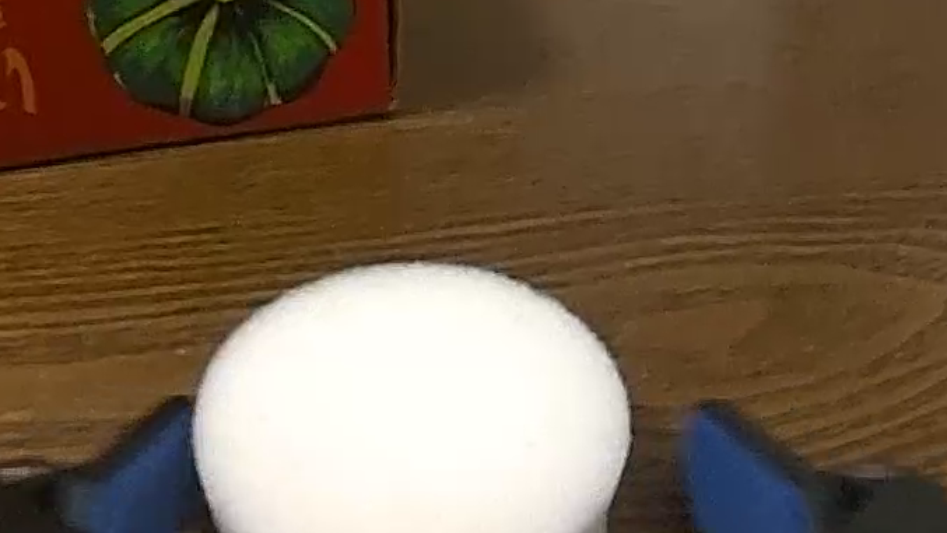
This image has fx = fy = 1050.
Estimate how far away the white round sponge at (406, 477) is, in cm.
12.7
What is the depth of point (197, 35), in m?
0.224
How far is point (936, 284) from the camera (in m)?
0.201
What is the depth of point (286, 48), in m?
0.231
